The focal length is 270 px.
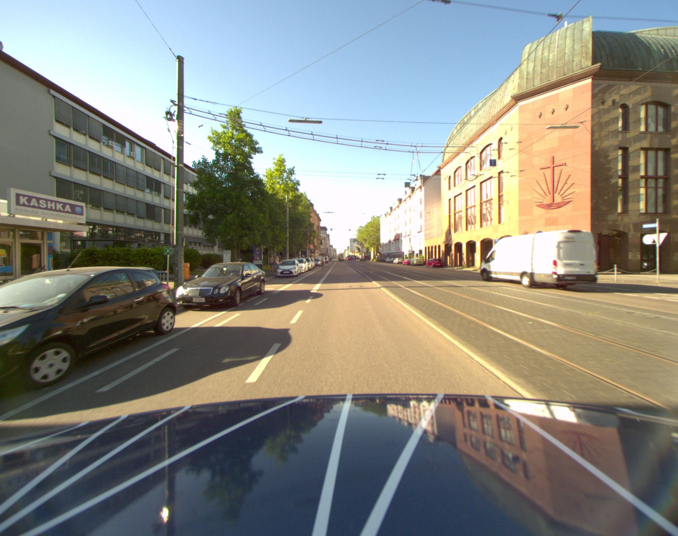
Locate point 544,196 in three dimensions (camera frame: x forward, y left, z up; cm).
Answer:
(2242, -1795, 625)

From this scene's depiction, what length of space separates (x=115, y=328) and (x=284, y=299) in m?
6.65

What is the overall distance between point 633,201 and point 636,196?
1.75 feet

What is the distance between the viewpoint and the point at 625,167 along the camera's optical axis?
20.8 m

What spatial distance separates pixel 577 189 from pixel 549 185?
1930 mm

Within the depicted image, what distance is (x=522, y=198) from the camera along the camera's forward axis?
927 inches

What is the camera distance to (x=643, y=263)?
2403 cm

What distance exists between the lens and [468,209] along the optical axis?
34.6 m

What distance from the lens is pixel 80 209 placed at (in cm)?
1362

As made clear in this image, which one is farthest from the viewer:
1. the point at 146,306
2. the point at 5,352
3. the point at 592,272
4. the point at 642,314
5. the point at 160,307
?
the point at 592,272

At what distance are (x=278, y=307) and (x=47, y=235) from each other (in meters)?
12.9

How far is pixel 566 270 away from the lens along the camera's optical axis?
10625mm

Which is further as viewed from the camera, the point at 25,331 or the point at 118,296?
the point at 118,296

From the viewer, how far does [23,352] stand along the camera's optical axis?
3.42m

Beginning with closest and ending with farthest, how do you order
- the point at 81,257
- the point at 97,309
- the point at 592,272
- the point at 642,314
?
the point at 97,309 < the point at 642,314 < the point at 592,272 < the point at 81,257

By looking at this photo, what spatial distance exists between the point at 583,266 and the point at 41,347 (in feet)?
49.2

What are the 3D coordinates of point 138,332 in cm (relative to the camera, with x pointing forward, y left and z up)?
(528, 374, -120)

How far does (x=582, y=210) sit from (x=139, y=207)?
44261 millimetres

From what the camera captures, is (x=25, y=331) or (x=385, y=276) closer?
(x=25, y=331)

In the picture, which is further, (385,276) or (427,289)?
(385,276)

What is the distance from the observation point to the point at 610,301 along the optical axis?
961cm

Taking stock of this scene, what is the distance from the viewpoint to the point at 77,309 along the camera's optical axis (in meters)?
4.13

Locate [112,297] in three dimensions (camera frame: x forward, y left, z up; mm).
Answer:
(4717, 3785, -480)
